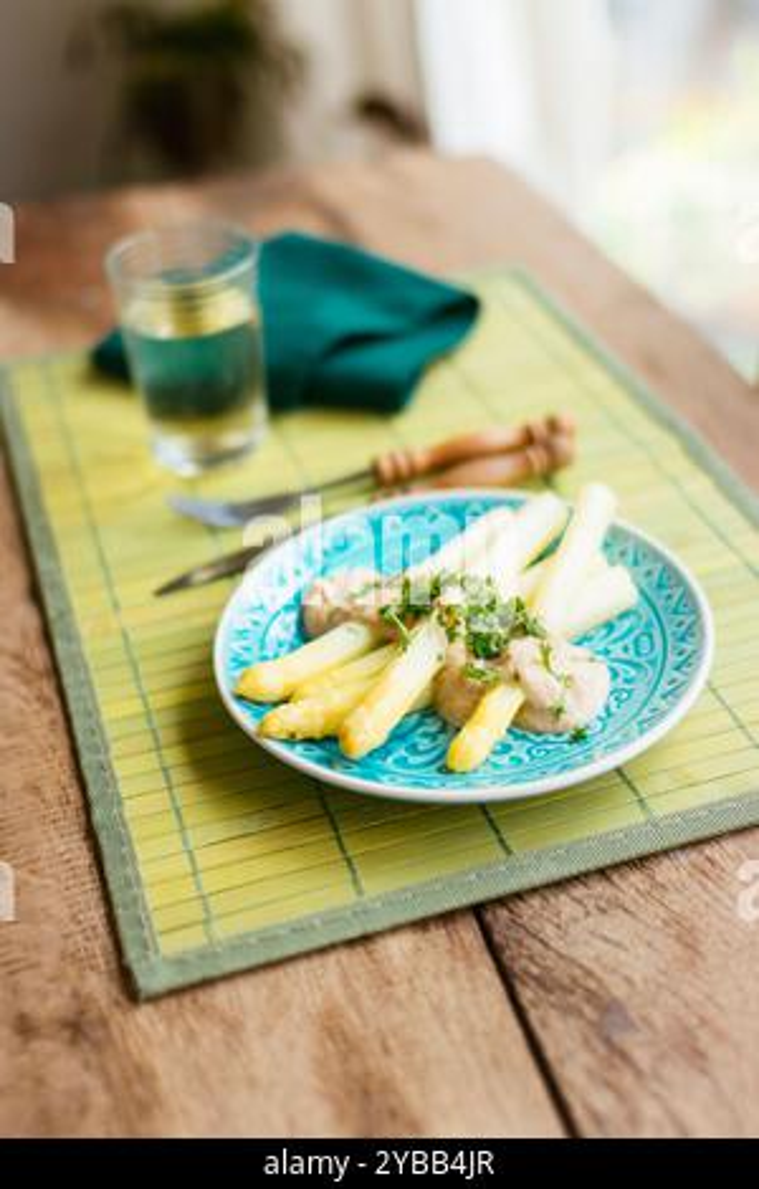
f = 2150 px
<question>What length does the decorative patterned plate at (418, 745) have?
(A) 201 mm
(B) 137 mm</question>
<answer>(A)</answer>
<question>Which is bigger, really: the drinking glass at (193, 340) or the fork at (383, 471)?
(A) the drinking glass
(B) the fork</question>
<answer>(B)</answer>
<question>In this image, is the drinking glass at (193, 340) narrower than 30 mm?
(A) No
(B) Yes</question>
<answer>(A)</answer>
